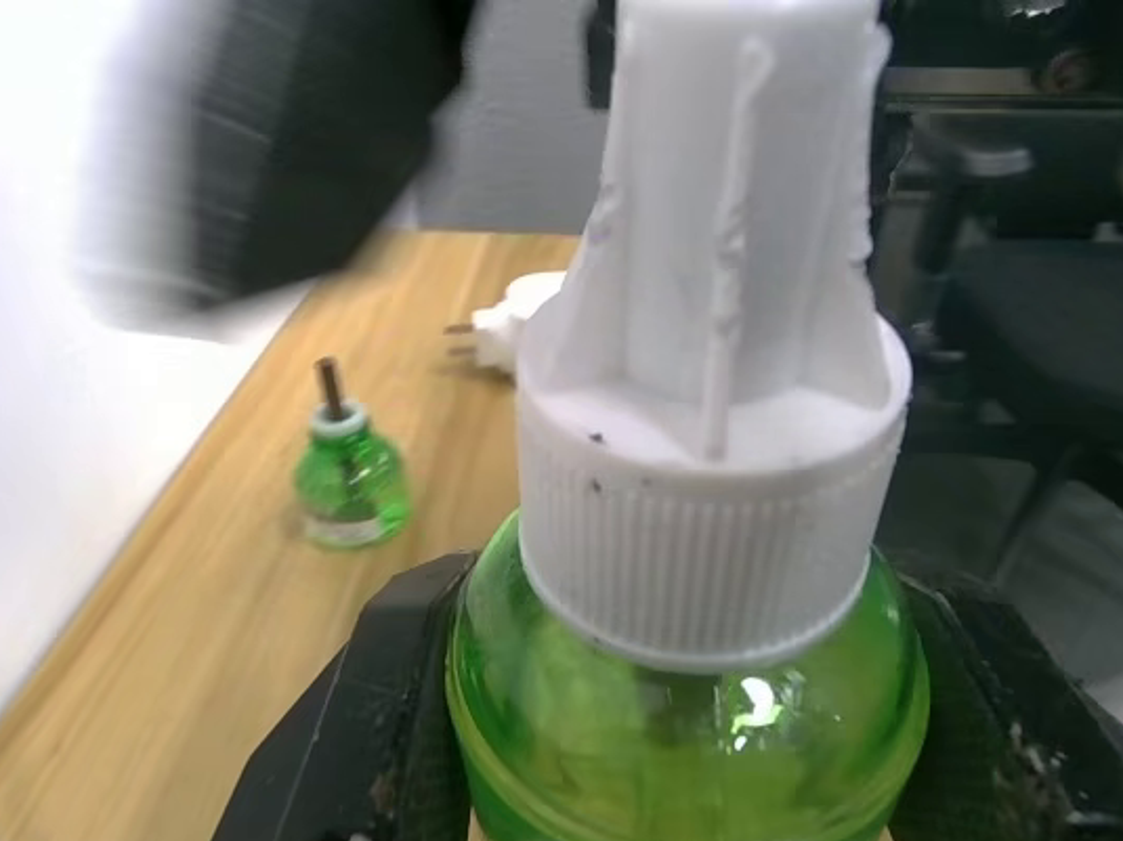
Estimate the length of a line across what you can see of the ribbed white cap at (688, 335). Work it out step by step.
Physical size ≈ 2.6 cm
Opposite edges: (525, 335), (895, 335)
Apparent size = 895 − 525 = 370 px
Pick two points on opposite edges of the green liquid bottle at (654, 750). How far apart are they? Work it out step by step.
Physical size ≈ 3.6 cm
Opposite edges: (456, 730), (905, 777)
Apparent size = √((905 − 456)² + (777 − 730)²) = 451 px
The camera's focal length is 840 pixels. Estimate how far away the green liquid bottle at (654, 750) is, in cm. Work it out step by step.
Distance = focal length × physical size / apparent size = 840 × 3.6 / 451 = 6.7 cm
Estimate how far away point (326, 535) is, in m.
0.317
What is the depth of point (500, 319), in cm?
40.8
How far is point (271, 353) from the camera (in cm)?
43.5
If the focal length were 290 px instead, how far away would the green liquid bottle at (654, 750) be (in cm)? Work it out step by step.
Distance = focal length × physical size / apparent size = 290 × 3.6 / 451 = 2.3 cm
